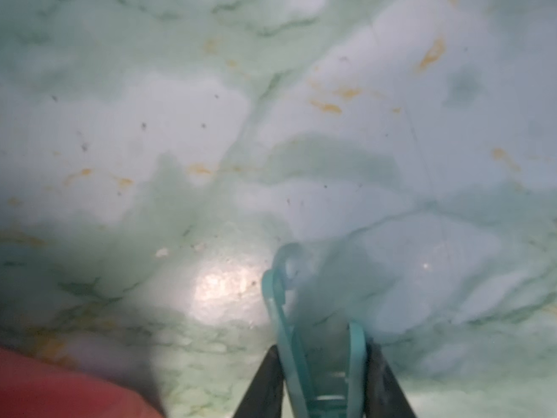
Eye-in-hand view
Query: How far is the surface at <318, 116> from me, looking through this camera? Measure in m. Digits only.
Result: 0.080
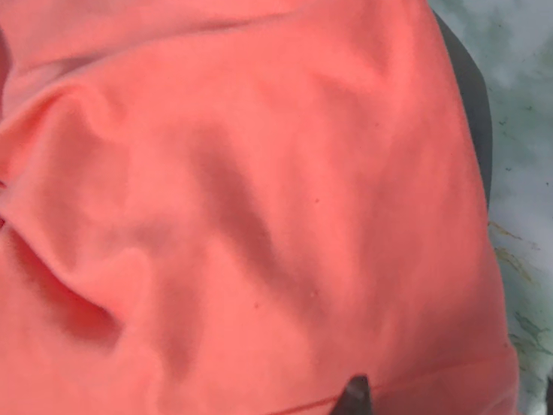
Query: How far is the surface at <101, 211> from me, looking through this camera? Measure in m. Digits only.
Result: 0.152
